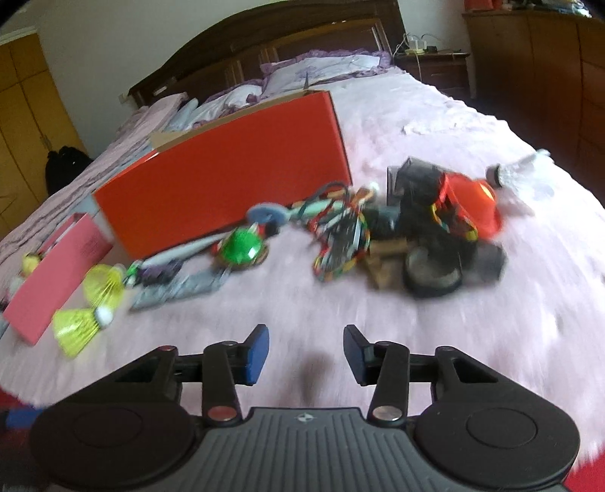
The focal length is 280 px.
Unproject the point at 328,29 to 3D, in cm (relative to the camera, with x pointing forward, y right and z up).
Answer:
(134.1, 14.6, 150.4)

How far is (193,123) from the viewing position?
1.438 meters

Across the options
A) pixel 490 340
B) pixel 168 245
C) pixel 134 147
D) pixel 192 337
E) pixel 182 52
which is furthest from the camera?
pixel 182 52

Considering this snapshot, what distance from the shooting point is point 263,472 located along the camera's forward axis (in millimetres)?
39

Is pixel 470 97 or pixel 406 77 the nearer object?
pixel 406 77

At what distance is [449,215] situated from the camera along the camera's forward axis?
200 mm

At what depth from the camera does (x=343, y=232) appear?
10.11 inches

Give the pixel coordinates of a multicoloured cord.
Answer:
(341, 245)

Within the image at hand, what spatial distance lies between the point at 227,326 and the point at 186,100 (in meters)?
2.002

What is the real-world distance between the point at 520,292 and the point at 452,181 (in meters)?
0.118

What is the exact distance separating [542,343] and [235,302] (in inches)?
10.12

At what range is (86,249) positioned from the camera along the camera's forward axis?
43.3cm

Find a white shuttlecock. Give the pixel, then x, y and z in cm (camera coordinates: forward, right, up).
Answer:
(518, 172), at (21.7, 21.8, 9.3)

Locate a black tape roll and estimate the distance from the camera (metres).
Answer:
[433,270], 0.202 metres

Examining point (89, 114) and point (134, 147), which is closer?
point (134, 147)

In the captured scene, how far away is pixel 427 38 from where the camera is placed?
124.0 centimetres

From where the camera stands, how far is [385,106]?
631mm

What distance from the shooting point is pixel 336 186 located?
331 millimetres

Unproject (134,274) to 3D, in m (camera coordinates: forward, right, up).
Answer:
(0.346, -0.242, -0.015)

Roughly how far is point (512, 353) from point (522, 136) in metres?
1.657
